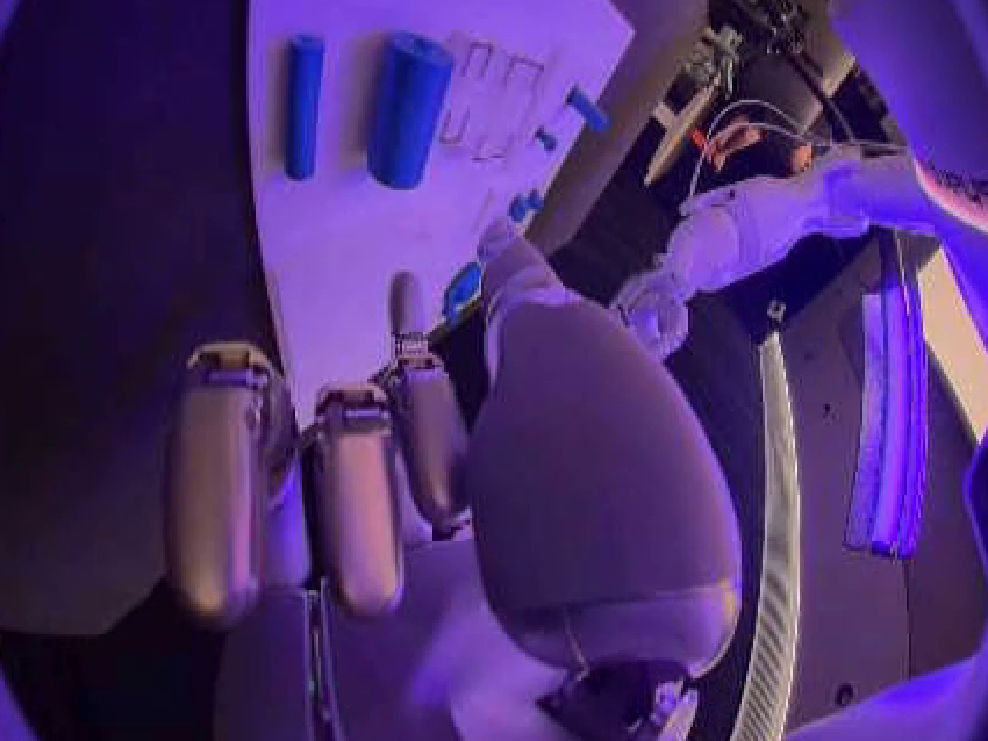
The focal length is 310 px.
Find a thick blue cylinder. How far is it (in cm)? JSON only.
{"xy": [417, 70], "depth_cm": 11.1}
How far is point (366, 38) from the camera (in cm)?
10.8
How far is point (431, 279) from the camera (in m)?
0.33
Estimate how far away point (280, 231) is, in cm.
14.3
